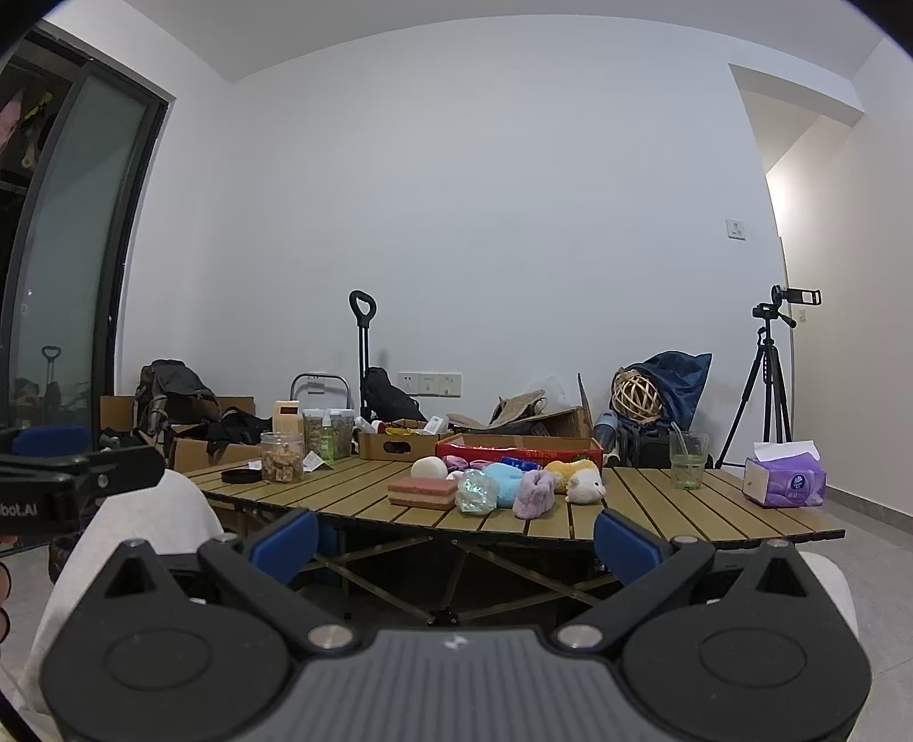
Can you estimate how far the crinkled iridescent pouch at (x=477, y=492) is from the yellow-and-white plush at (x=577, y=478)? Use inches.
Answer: 6.8in
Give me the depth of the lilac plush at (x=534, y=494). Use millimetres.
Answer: 569mm
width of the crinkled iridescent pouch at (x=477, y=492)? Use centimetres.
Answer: 5.8cm
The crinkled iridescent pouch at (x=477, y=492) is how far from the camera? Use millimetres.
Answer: 585mm
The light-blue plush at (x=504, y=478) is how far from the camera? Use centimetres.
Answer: 65.2cm
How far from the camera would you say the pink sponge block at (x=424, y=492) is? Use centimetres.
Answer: 62.4cm
